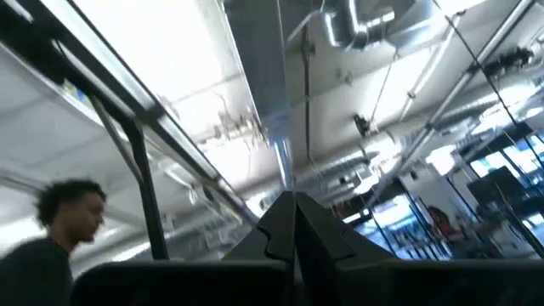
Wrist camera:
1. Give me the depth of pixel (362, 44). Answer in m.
2.385 m
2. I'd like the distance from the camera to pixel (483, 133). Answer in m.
4.291 m
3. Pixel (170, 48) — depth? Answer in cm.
187.4 cm
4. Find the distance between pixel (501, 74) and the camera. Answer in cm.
339.5 cm
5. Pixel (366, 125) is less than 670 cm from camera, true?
Yes
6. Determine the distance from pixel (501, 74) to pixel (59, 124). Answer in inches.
186.2 in
